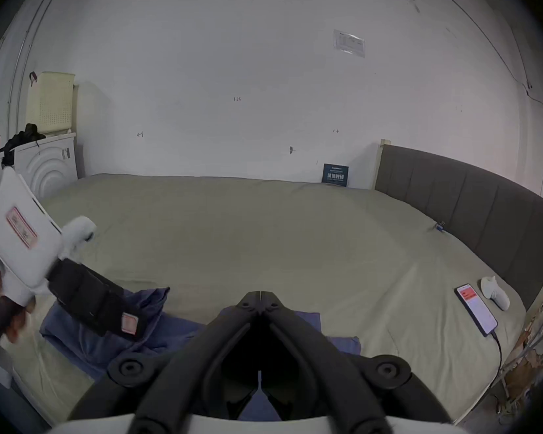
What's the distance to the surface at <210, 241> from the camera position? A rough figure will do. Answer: 0.42 m
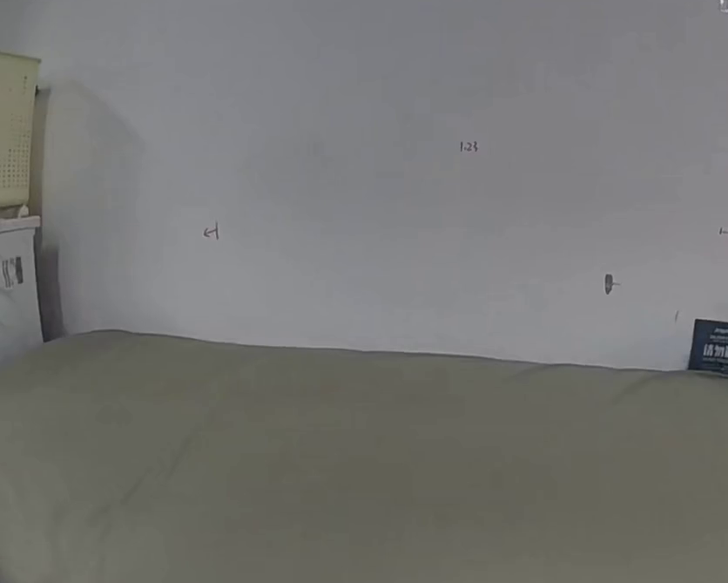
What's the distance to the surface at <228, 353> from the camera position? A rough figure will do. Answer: 1.12 m
